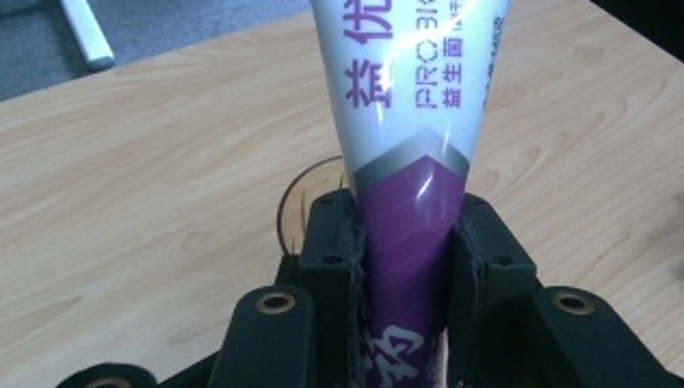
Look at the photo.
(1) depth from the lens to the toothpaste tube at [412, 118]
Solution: It's 0.084 m away.
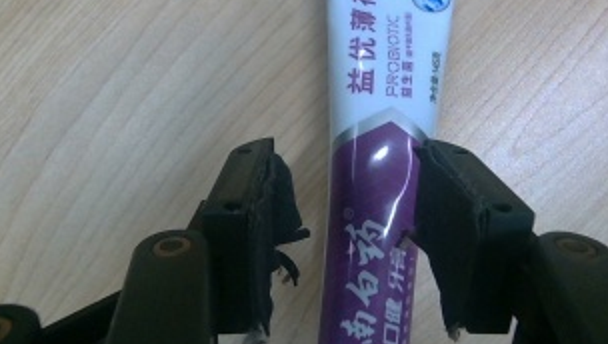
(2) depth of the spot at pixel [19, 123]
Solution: It's 0.157 m away.
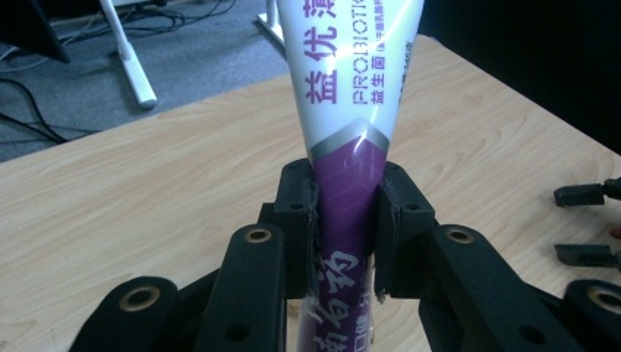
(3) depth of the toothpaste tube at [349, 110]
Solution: It's 0.084 m away.
